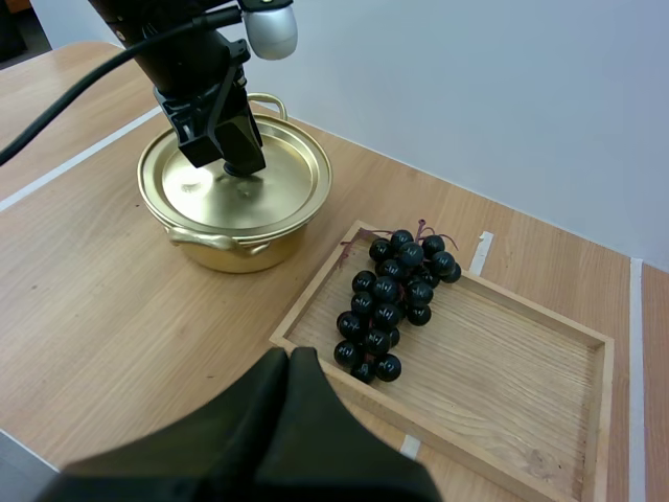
1. Of the two, the point at (625, 136) and the point at (179, 50), which is closest to the camera? Tell me briefly.
The point at (179, 50).
2. Of the two, the point at (554, 309) and the point at (244, 51), which is closest to the camera? Tell me briefly.
The point at (244, 51).
3. What's the range from the camera to the point at (58, 322), in mm? Tell me briefly.
333 mm.
4. From the point at (25, 265), how far is the point at (179, 50), in mm? Tell me briefly.
~257 mm
5. Along the viewing direction, how far away is the point at (581, 341), in mm? Tell me briefly.
It's 369 mm away.
